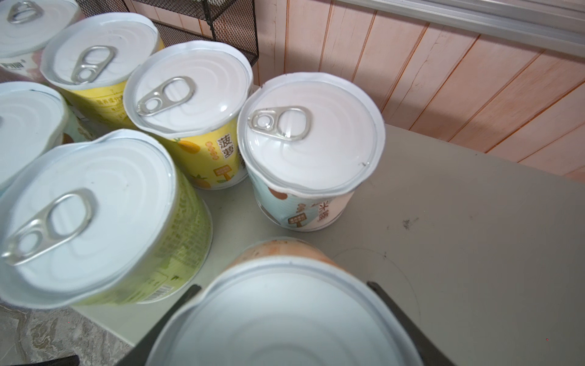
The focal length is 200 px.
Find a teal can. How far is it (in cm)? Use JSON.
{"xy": [304, 165], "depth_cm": 9.9}
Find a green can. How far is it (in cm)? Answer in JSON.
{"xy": [94, 215], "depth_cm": 8.8}
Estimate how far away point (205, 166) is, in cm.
13.0
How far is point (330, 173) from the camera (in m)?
0.097
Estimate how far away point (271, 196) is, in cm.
10.6
